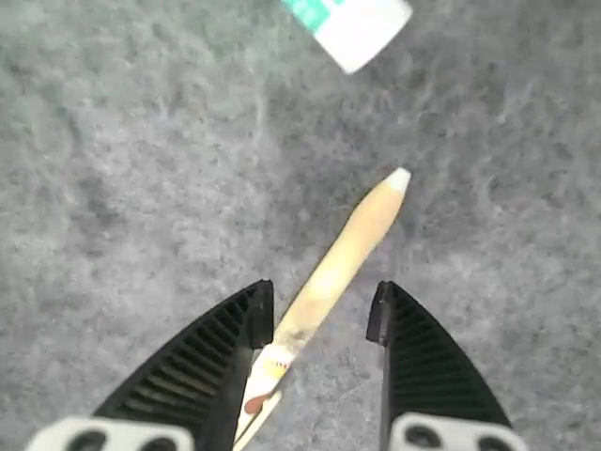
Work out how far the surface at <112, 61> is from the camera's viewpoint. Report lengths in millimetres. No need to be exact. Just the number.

114

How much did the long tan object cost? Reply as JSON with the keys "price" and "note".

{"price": null, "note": "The photo doesn't show what it cost, so I can't tell."}

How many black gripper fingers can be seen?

Two

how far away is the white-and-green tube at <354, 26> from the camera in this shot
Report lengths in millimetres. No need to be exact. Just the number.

97

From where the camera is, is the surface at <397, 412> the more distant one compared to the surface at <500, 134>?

No

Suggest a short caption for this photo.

Gripper poised over a pale wooden-looking stick

